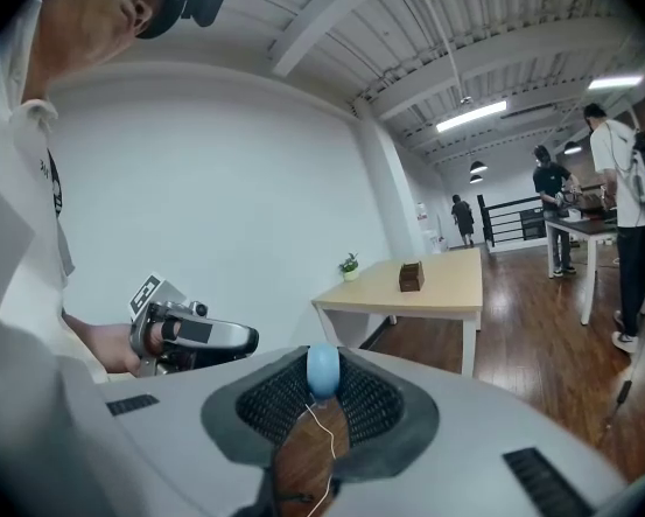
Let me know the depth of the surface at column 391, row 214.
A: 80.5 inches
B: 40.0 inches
A
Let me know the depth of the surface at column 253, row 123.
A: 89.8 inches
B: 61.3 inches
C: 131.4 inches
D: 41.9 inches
D
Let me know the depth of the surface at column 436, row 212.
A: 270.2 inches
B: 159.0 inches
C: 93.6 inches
B
